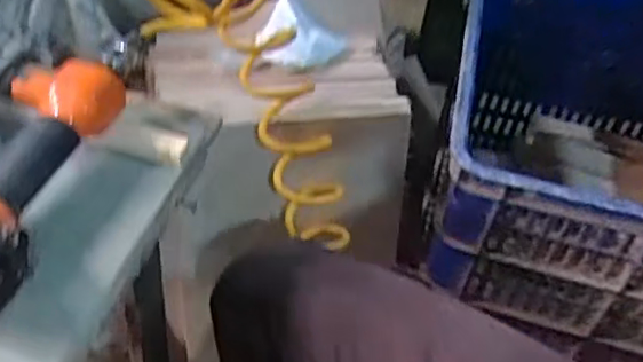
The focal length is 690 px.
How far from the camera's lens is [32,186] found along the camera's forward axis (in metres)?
0.421

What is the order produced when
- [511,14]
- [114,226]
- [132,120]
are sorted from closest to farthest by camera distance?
1. [114,226]
2. [132,120]
3. [511,14]

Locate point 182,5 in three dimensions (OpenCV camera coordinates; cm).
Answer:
(-10.7, -13.6, 51.5)

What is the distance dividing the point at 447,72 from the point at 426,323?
1.094 metres

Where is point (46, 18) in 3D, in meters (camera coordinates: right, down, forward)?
(-0.284, -0.168, 0.668)

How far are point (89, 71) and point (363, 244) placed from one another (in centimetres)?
42.4

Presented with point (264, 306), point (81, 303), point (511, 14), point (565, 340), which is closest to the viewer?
point (81, 303)

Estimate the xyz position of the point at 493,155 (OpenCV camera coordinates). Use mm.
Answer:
(241, -39, 1047)

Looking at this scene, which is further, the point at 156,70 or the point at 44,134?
the point at 156,70

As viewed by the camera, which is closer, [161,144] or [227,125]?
[161,144]

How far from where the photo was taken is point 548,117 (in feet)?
3.540

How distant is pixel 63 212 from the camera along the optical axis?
460 millimetres

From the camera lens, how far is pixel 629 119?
108.1 centimetres

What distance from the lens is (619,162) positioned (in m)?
1.043

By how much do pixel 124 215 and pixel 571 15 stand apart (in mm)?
740

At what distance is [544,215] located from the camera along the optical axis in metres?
0.696

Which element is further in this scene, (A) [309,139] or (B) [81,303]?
(A) [309,139]

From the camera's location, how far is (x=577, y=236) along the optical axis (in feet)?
2.301

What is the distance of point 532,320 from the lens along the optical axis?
31.40 inches

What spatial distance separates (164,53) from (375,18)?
0.238m

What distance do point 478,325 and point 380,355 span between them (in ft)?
0.245

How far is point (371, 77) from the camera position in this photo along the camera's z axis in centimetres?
74.5

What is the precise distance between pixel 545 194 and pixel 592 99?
47.1 cm
